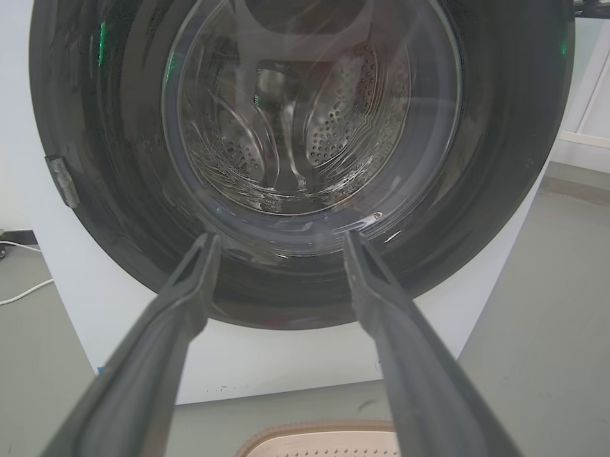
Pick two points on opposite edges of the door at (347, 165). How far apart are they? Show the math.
Actual size ≈ 48.9 cm
Edges: (48, 165), (544, 165)
Size in pixels = 544 - 48 = 496 px
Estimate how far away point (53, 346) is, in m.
0.66
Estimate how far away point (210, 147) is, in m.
0.36
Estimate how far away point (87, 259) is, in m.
0.36
